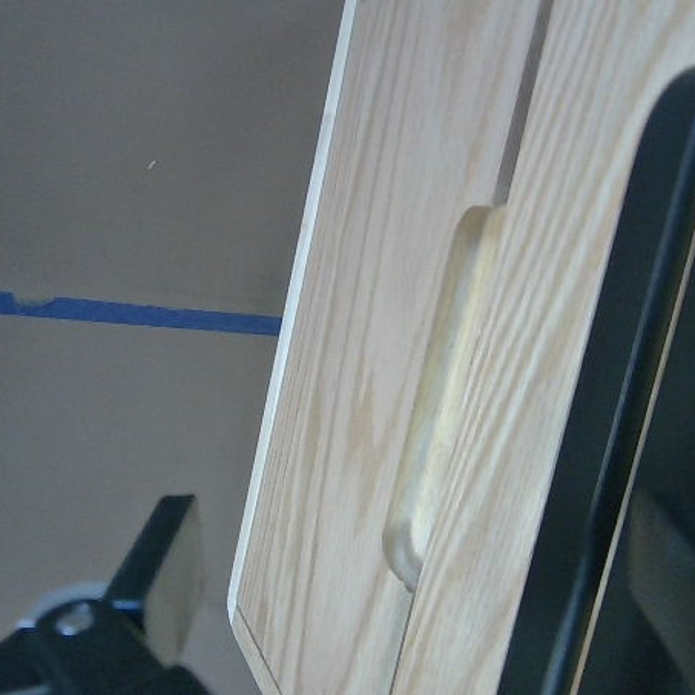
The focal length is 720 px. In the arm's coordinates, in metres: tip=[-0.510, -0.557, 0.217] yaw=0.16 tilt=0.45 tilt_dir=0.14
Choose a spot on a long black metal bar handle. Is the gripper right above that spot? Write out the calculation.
Long black metal bar handle: at (603, 436)
Spot straight below the gripper: (200, 336)
Gap right in the image: about 0.018 m
Gap up in the image: about 0.029 m (as if seen from straight overhead; perspective puts the point's pixel below the landing spot)
Image right, in the arm's axes = (cos(yaw), sin(yaw)) = (cos(0.16), sin(0.16)) = (0.987, 0.159)
Image up, in the arm's axes = (-sin(yaw), cos(yaw)) = (-0.159, 0.987)
Move = gap right * image right + gap up * image up = 0.018 * (0.987, 0.159) + 0.029 * (-0.159, 0.987) = (0.013, 0.031) m
Target = tip + move = (-0.510, -0.557) + (0.013, 0.031) = (-0.497, -0.526) m
Length of the move = sqrt(0.013^2 + 0.031^2) = 0.034 m
Lined up (within 0.02 m)? 0.034 >= 0.02, so no
